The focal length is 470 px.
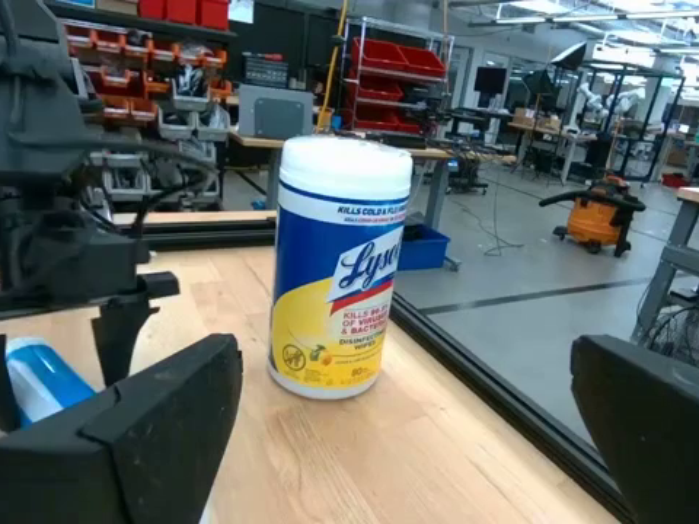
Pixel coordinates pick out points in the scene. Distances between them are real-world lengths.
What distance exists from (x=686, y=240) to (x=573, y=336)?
0.72 metres

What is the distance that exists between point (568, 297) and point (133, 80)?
2564 mm

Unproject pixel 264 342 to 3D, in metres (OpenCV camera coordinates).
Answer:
(-0.086, 0.083, 0.480)

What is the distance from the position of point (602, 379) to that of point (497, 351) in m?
2.15

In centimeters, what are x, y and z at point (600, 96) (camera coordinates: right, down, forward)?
(282.0, -185.1, 514.1)

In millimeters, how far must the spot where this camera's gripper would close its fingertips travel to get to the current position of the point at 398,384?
346

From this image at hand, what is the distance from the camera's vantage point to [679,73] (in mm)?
4903

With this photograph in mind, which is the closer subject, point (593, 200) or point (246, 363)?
point (246, 363)

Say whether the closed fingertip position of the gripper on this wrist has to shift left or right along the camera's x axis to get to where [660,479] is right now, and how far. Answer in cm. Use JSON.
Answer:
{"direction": "right", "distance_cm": 3.8}

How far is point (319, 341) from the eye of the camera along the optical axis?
380mm

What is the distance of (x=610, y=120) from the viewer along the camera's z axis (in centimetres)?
503.9

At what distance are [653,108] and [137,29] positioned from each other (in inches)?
212.72

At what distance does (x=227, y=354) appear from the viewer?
0.09 meters

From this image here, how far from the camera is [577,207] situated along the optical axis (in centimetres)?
370.8

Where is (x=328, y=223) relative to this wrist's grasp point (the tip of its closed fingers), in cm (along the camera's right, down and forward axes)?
(-2.8, -4.7, 23.6)

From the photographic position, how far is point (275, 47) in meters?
4.35

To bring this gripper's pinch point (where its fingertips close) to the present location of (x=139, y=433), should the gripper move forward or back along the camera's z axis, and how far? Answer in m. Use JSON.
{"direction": "back", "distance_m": 0.045}

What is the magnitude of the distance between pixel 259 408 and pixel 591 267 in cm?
347.1

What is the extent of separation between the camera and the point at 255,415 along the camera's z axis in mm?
378

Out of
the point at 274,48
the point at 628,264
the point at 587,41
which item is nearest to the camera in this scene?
the point at 628,264

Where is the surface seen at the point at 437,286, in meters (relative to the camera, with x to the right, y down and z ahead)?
(0.517, 0.141, 2.722)

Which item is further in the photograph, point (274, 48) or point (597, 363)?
point (274, 48)

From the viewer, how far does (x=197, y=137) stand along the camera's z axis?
2094 millimetres

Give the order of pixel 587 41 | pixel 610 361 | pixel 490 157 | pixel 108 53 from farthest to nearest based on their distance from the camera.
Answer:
1. pixel 587 41
2. pixel 490 157
3. pixel 108 53
4. pixel 610 361

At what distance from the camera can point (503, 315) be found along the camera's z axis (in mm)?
2465

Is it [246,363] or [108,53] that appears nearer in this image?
[246,363]

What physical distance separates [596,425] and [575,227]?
404.5cm
